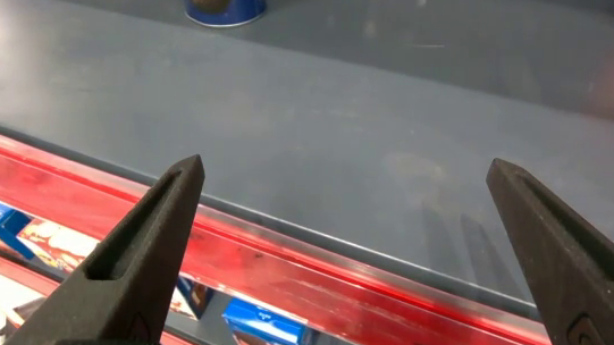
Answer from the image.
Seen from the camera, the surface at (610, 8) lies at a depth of 284 mm.
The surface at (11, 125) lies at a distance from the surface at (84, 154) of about 53 mm.
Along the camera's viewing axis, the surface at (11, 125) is 211 mm out.
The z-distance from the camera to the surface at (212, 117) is 211 mm.
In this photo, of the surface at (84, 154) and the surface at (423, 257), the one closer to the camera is the surface at (423, 257).
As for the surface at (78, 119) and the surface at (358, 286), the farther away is the surface at (78, 119).
